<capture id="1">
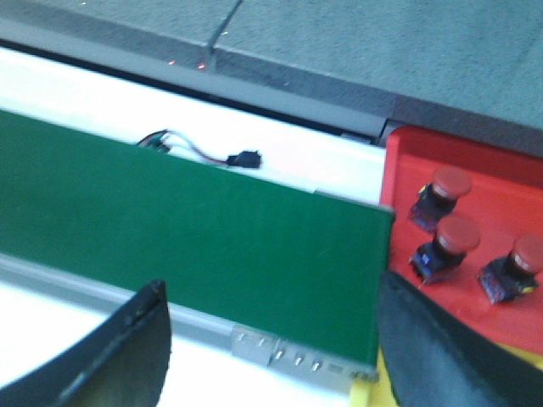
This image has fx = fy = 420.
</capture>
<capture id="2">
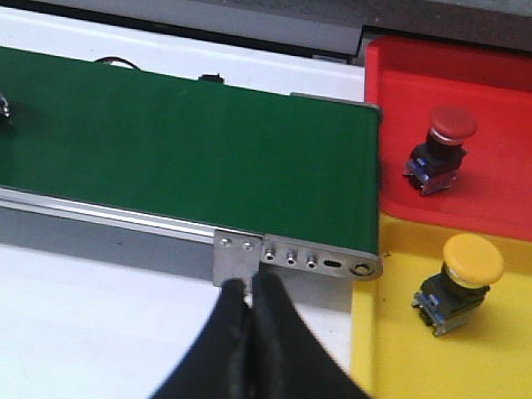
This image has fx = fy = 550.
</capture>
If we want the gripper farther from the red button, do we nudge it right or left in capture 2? Left
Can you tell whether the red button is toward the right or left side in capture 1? Right
